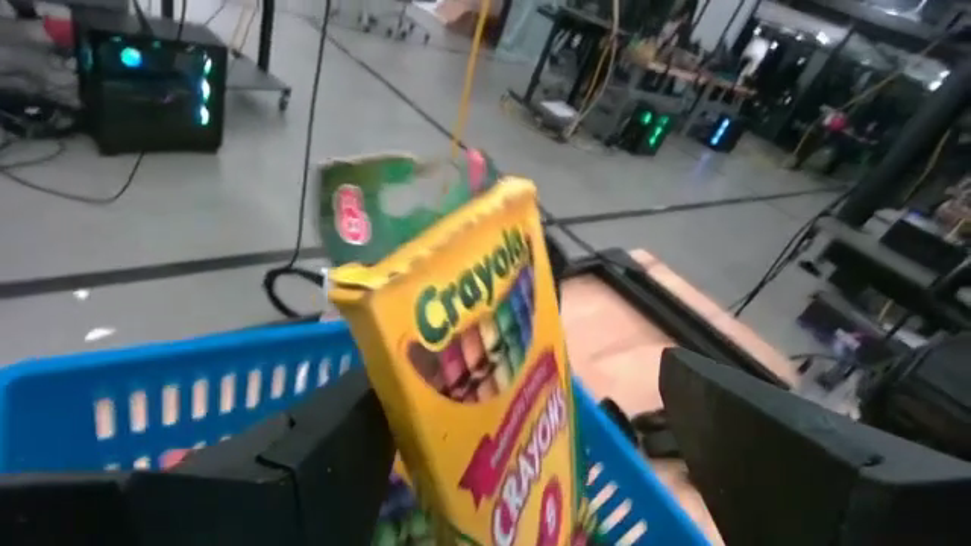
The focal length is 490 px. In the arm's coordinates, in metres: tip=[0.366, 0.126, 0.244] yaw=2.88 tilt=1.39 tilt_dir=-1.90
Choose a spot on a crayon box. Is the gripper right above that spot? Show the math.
Crayon box: at (471, 387)
Spot straight below the gripper: (534, 363)
Error right in the image: about -0.017 m
Error up in the image: about -0.018 m
Image right, in the arm's axes = (cos(yaw), sin(yaw)) = (cos(2.88), sin(2.88)) = (-0.966, 0.259)
Image up, in the arm's axes = (-sin(yaw), cos(yaw)) = (-0.259, -0.966)
Move = error right * image right + error up * image up = -0.017 * (-0.966, 0.259) + (-0.018) * (-0.259, -0.966) = (0.021, 0.013) m
New position = tip + move = (0.366, 0.126) + (0.021, 0.013) = (0.387, 0.139) m
Length of the move = sqrt(0.021^2 + 0.013^2) = 0.025 m
Lined up (within 0.02 m)? 0.025 >= 0.02, so no
